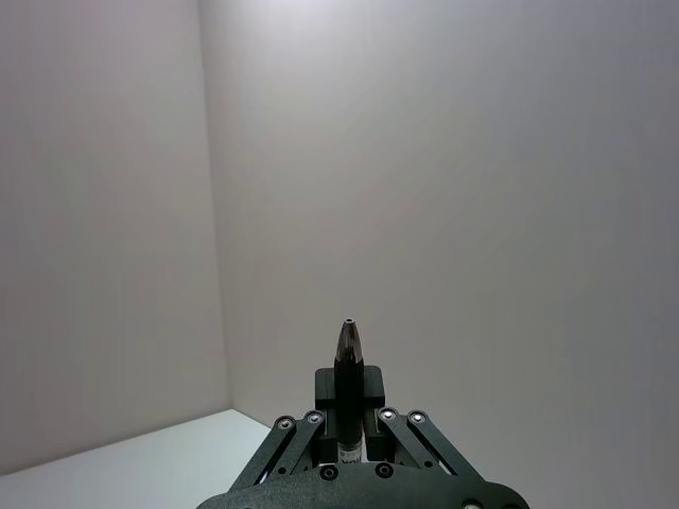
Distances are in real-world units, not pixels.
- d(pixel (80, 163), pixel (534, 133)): 76.8 centimetres
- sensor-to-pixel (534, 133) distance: 38.7 centimetres
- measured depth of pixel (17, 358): 71.2 centimetres
